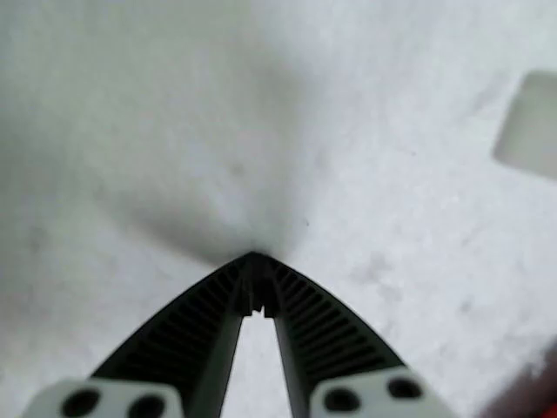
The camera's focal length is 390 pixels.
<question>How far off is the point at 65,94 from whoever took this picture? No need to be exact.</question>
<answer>12 cm.</answer>
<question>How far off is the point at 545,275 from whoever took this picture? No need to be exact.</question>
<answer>15 cm.</answer>
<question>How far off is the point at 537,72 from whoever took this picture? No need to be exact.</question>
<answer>11 cm.</answer>
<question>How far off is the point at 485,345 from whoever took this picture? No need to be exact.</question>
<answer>17 cm.</answer>
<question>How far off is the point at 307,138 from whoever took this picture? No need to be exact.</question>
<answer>12 cm.</answer>
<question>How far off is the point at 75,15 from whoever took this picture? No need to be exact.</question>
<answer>11 cm.</answer>
